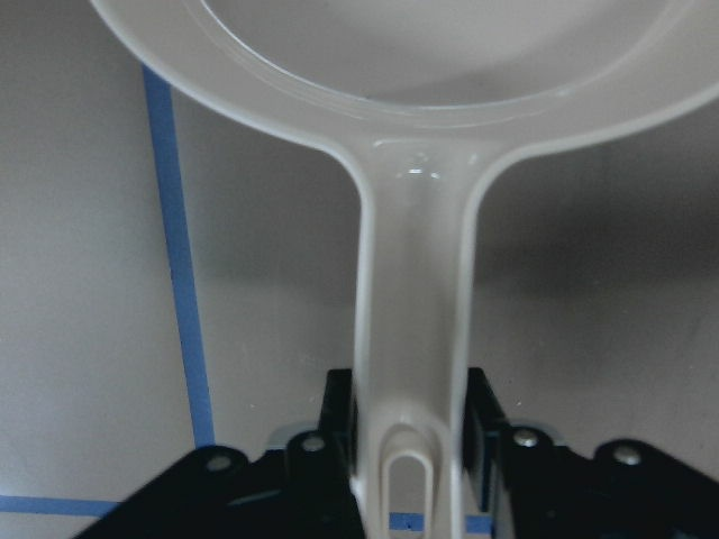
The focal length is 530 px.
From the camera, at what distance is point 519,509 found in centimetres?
8.3

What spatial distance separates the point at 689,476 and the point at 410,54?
15.2cm

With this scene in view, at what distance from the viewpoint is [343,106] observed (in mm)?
186

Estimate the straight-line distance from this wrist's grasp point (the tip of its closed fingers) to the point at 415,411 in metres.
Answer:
0.006

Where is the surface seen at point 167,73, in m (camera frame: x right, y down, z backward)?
(-0.064, -0.062, -0.166)

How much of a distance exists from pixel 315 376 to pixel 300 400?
14 mm

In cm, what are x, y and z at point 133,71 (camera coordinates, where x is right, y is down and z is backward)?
(-8.8, -7.4, -19.6)

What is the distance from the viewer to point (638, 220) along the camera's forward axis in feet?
0.65

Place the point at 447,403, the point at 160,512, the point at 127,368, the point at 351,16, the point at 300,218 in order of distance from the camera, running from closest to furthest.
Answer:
1. the point at 160,512
2. the point at 447,403
3. the point at 351,16
4. the point at 300,218
5. the point at 127,368

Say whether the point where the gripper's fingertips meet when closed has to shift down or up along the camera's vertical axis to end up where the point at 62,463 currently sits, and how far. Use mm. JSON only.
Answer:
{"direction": "down", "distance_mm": 55}

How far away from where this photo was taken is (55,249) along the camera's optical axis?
0.720ft

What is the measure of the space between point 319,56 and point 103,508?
0.23 meters

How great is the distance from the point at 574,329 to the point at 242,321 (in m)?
0.14

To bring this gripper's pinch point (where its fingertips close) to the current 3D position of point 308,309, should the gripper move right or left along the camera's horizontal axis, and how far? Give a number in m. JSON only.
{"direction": "left", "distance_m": 0.037}

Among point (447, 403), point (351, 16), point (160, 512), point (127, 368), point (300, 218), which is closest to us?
point (160, 512)

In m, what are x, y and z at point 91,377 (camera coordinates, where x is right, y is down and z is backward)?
(-0.125, 0.049, -0.236)

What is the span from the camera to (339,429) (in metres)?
0.12

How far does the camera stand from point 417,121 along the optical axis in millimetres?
176

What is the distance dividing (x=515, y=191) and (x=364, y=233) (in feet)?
0.23

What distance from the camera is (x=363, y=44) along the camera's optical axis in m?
0.19

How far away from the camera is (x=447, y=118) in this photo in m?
0.18

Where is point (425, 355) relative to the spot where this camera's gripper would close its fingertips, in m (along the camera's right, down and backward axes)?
(0.006, -0.012, 0.000)

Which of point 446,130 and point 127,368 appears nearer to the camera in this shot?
point 446,130

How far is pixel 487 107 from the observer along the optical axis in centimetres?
18.7

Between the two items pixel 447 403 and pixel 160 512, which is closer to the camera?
pixel 160 512

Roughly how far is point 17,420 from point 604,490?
25.8 cm

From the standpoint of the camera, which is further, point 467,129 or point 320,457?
point 467,129
